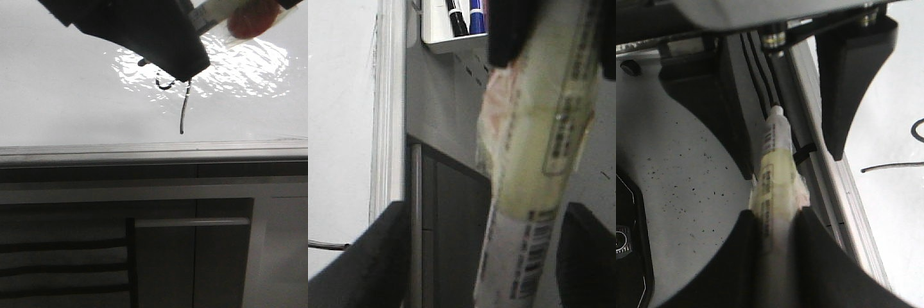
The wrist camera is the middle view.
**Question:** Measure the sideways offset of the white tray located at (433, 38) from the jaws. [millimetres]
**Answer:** 48 left

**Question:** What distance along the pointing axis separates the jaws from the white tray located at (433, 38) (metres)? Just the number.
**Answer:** 0.351

